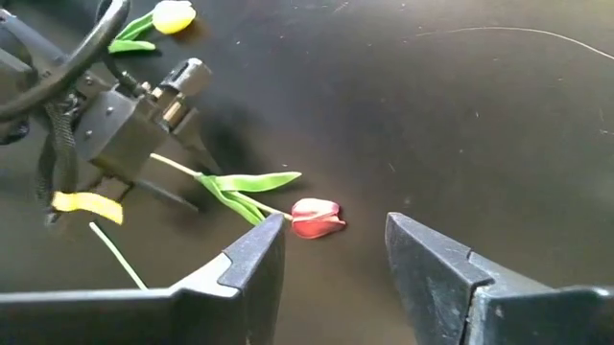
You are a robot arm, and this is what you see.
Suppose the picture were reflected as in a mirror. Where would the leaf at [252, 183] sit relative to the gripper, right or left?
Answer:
right
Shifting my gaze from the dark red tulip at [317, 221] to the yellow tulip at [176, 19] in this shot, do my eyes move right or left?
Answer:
left
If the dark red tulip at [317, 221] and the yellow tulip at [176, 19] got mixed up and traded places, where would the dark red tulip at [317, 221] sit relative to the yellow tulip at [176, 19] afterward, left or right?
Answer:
left
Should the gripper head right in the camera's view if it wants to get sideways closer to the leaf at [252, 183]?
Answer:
no
